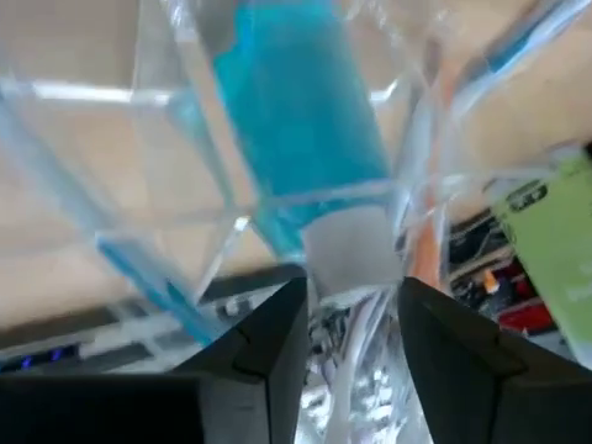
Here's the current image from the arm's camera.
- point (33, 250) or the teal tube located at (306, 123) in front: the teal tube located at (306, 123)
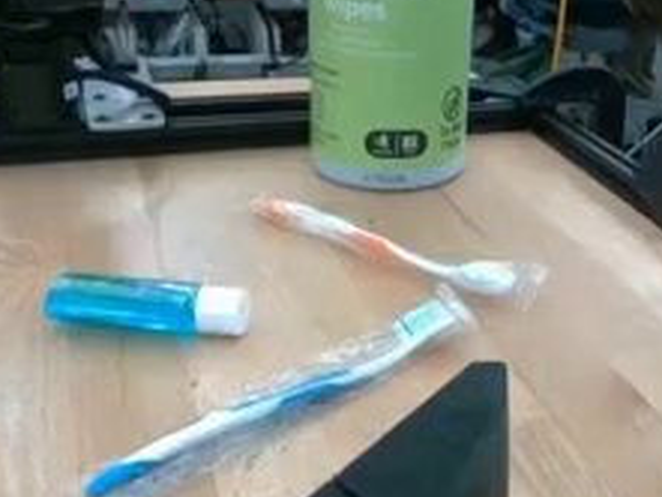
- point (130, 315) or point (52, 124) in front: point (130, 315)
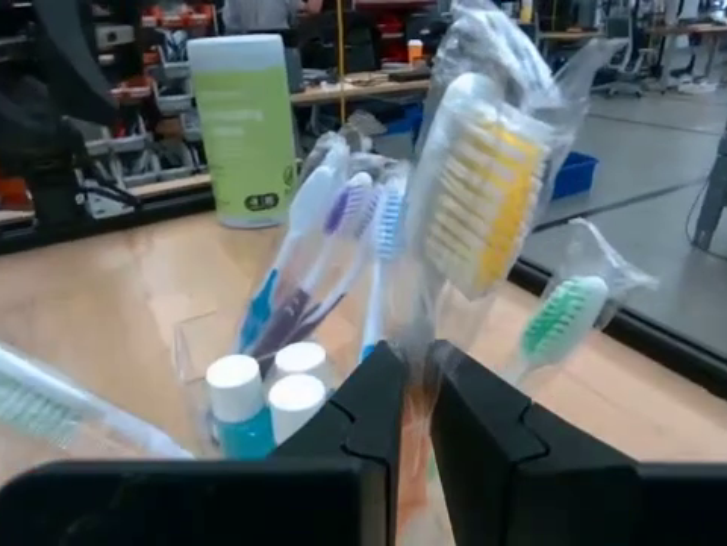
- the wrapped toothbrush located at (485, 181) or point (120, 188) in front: the wrapped toothbrush located at (485, 181)
